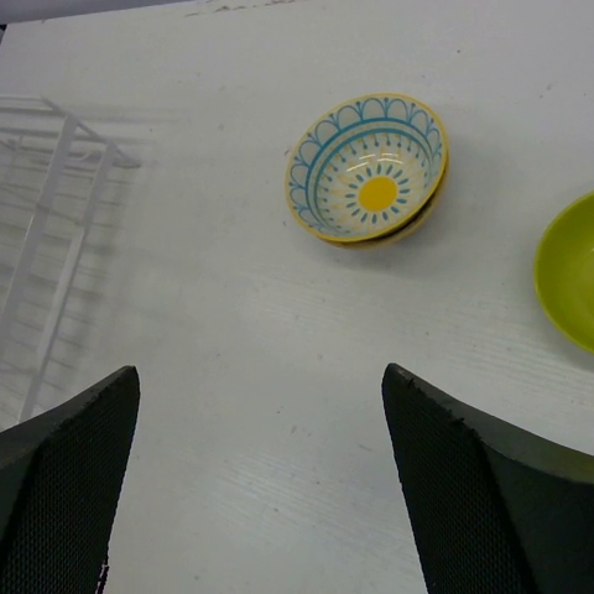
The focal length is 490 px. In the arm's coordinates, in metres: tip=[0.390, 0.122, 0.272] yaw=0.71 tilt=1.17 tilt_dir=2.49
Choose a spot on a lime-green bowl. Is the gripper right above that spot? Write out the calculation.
Lime-green bowl: at (593, 266)
Going straight down, the gripper lands at: (418, 400)
Error right in the image ≈ 0.124 m
Error up in the image ≈ 0.083 m
Image right, in the arm's axes = (cos(yaw), sin(yaw)) = (cos(0.71), sin(0.71)) = (0.758, 0.652)
Image up, in the arm's axes = (-sin(yaw), cos(yaw)) = (-0.652, 0.758)
Move = error right × image right + error up × image up = 0.124 × (0.758, 0.652) + 0.083 × (-0.652, 0.758) = (0.040, 0.144) m
Goal = tip + move = (0.390, 0.122) + (0.040, 0.144) = (0.430, 0.266) m
Length of the move = √(0.040² + 0.144²) = 0.149 m
Lined up (within 0.02 m)? 0.149 ≥ 0.02, so no
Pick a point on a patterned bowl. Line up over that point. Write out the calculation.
Patterned bowl: at (368, 166)
Going straight down, the gripper lands at: (418, 400)
Error right in the image ≈ -0.022 m
Error up in the image ≈ 0.192 m
Image right, in the arm's axes = (cos(yaw), sin(yaw)) = (cos(0.71), sin(0.71)) = (0.758, 0.652)
Image up, in the arm's axes = (-sin(yaw), cos(yaw)) = (-0.652, 0.758)
Move = error right × image right + error up × image up = -0.022 × (0.758, 0.652) + 0.192 × (-0.652, 0.758) = (-0.142, 0.131) m
Goal = tip + move = (0.390, 0.122) + (-0.142, 0.131) = (0.248, 0.253) m
Length of the move = √((-0.142)² + 0.131²) = 0.193 m
Lined up before moving (within 0.02 m)? 0.193 ≥ 0.02, so no
